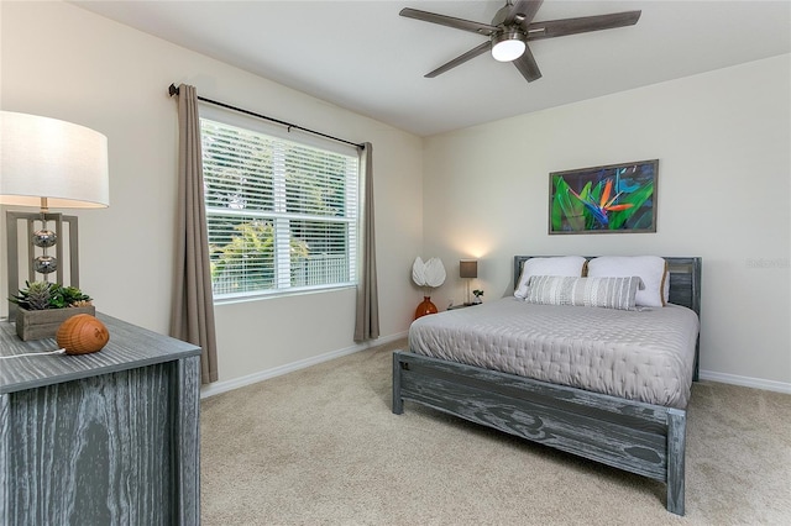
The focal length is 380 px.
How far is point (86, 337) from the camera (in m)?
0.998
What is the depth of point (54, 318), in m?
1.214
